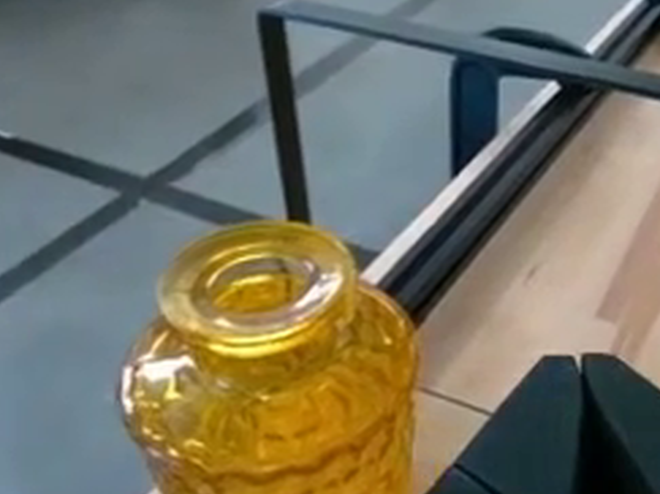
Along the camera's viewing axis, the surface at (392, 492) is 0.232 metres out.
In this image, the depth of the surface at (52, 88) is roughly 2.732 metres.
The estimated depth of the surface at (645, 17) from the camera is 0.620 metres.
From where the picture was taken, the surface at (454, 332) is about 0.400 metres away.
